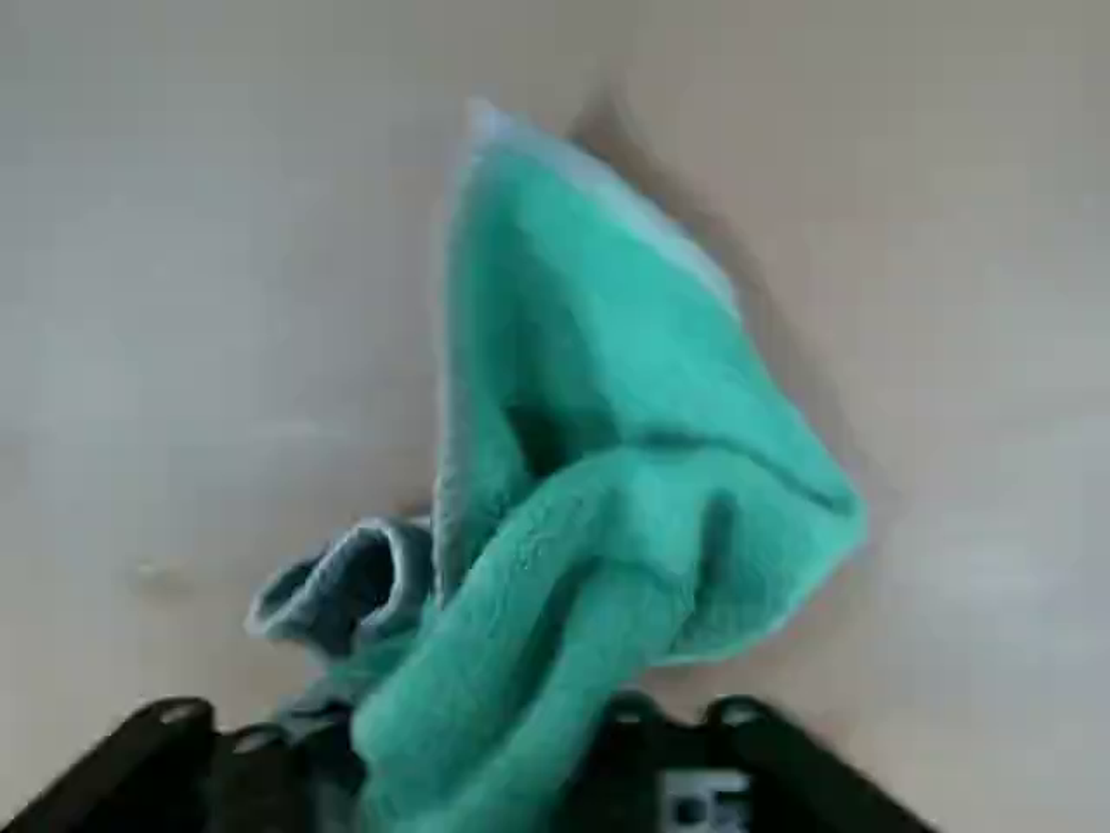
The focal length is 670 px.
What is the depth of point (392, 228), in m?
0.132
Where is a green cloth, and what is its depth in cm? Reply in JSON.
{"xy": [642, 507], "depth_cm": 10.5}
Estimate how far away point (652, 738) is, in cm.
10.2
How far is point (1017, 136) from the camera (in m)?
0.102
